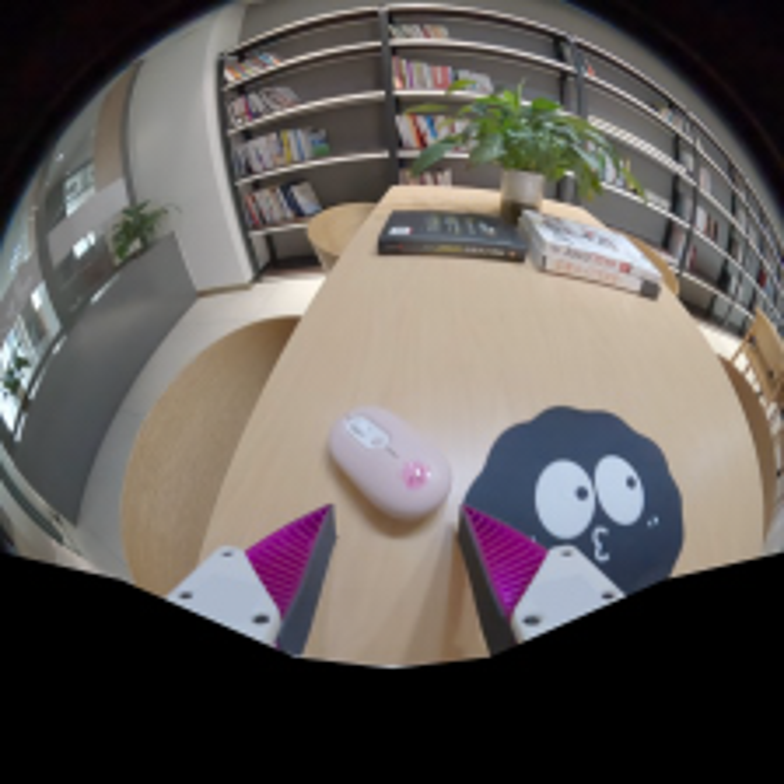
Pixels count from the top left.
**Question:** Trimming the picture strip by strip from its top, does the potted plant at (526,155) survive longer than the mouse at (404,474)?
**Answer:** no

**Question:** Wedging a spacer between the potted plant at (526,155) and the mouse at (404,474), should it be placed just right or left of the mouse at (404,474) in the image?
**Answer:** right

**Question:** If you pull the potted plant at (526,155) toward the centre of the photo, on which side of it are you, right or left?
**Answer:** left

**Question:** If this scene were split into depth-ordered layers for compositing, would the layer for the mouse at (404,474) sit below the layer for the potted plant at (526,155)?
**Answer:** no

